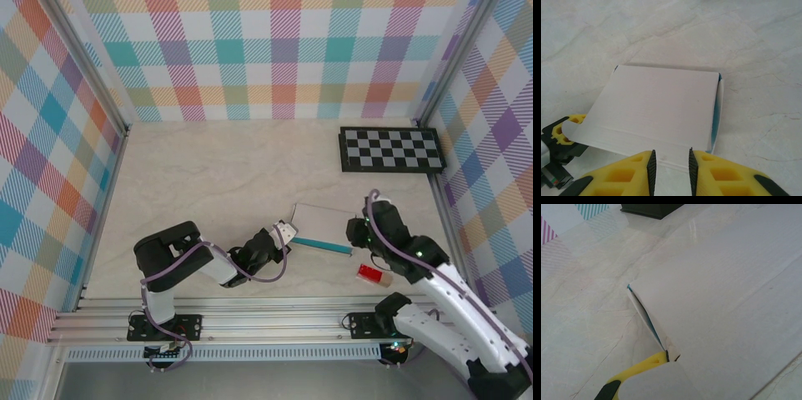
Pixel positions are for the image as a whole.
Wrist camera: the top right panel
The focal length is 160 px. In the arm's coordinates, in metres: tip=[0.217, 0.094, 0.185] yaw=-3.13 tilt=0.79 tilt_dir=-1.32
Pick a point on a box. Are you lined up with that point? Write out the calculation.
Box: at (659, 106)
Going straight down, the gripper lands at: (697, 151)
Error right in the picture: about -0.046 m
Error up in the picture: about 0.065 m
Picture right, in the arm's axes = (cos(yaw), sin(yaw)) = (cos(-3.13), sin(-3.13)) = (-1.000, -0.012)
Picture up, in the arm's axes = (-sin(yaw), cos(yaw)) = (0.012, -1.000)
Move = error right * picture right + error up * picture up = -0.046 * (-1.000, -0.012) + 0.065 * (0.012, -1.000) = (0.047, -0.064) m
Goal = tip + move = (0.217, 0.094) + (0.047, -0.064) = (0.264, 0.030) m
Distance to move = sqrt(0.047^2 + (-0.064)^2) = 0.079 m
Lined up (within 0.02 m)? 0.079 >= 0.02, so no
